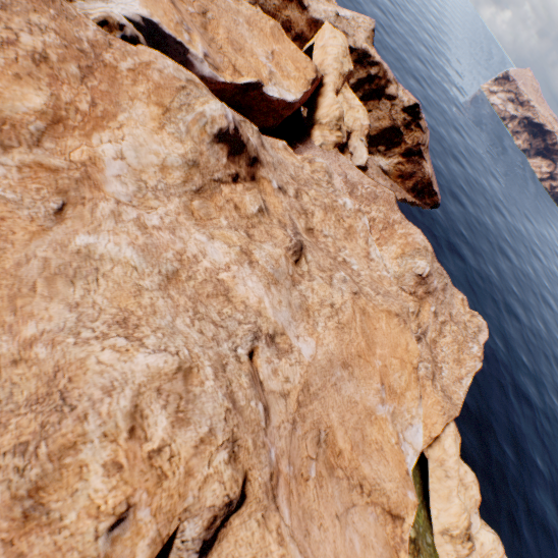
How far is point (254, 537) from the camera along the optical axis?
11.8 metres

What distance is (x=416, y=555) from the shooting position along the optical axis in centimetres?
2737

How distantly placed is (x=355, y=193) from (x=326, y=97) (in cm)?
1380

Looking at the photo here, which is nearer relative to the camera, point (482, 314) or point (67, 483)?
point (67, 483)

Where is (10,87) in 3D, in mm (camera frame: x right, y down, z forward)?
(-11932, -8488, 14424)

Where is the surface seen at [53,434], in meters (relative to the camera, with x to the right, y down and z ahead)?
(-6.61, 4.56, 9.02)

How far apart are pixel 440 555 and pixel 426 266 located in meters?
27.9

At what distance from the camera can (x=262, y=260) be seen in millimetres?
19045

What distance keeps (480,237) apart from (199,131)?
258 ft

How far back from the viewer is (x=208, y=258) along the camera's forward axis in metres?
17.2

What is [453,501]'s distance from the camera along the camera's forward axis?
100 ft

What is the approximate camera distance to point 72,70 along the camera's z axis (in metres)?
16.6

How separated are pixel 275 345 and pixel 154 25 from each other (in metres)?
21.8

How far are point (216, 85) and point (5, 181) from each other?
18564 mm

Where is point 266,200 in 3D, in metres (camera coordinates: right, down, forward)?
(-0.94, -5.50, 23.29)

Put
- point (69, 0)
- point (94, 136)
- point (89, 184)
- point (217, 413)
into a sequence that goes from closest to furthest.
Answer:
point (217, 413) < point (89, 184) < point (94, 136) < point (69, 0)

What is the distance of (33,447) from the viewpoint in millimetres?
8801

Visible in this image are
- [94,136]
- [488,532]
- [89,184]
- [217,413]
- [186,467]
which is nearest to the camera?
[186,467]

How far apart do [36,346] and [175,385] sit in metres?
4.88

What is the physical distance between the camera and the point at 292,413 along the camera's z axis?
51.8 feet

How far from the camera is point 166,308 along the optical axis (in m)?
13.9

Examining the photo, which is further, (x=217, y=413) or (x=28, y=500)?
(x=217, y=413)

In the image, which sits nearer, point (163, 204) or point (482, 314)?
point (163, 204)
